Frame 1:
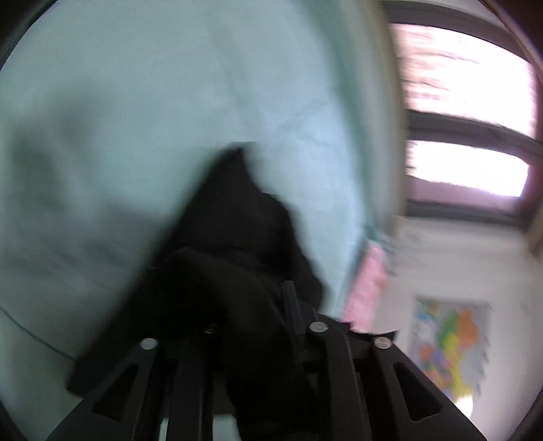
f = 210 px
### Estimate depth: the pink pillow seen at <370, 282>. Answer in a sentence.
The depth is 92.0 cm.

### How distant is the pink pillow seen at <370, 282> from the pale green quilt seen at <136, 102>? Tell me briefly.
106.4 cm

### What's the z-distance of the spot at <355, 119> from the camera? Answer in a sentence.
The depth is 65.6 cm.

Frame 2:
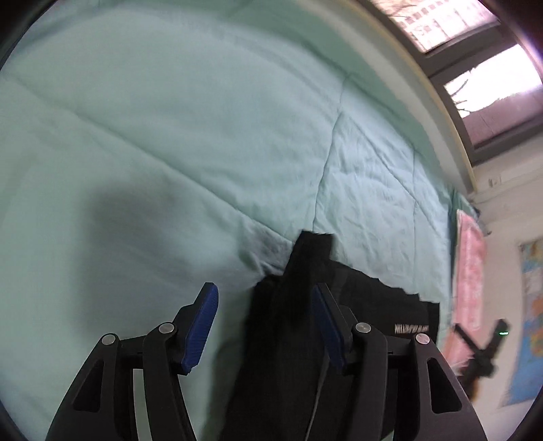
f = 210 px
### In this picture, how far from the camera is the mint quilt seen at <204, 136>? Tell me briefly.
Roughly 21.6 cm.

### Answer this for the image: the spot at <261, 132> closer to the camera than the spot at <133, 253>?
Nope

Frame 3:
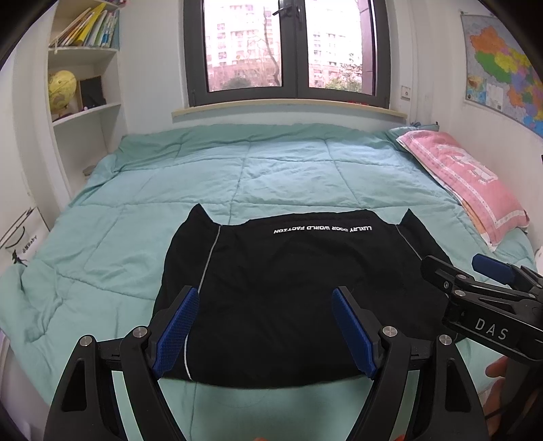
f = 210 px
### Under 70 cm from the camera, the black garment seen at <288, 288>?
Yep

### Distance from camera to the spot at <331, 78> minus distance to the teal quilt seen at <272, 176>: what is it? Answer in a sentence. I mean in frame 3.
It's 24.9 cm farther away.

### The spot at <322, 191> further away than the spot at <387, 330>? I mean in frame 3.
Yep

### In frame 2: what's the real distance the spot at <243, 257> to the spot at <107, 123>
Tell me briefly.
Just about 21.6 cm.

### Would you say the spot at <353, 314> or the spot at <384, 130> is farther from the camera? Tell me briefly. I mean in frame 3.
the spot at <384, 130>

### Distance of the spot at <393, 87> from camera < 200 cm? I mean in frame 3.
Yep

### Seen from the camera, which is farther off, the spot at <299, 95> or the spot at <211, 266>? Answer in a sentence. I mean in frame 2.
The spot at <299, 95> is further away.

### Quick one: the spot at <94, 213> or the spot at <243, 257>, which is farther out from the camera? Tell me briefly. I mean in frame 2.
The spot at <243, 257>, by depth.

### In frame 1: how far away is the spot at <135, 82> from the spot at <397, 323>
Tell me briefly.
Somewhere around 138.7 cm.

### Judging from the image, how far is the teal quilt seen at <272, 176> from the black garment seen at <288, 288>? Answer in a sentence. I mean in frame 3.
My estimate is 46.9 cm.

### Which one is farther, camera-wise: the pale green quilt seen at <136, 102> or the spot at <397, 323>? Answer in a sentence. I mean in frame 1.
That would be the spot at <397, 323>.

